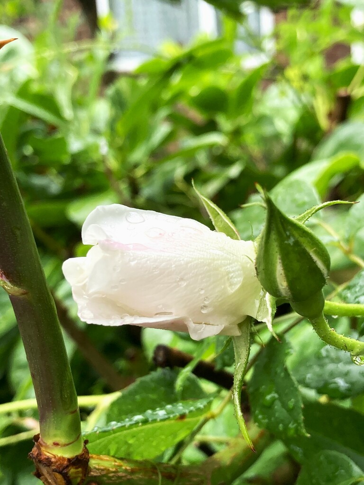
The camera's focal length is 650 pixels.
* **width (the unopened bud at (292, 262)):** 0.014 meters
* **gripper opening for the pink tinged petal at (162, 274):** 0.023 meters
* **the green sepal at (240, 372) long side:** 0.027 meters
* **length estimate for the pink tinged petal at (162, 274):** 0.041 meters
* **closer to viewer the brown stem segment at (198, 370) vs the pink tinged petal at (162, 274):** the pink tinged petal
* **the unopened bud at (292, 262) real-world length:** 0.025 meters
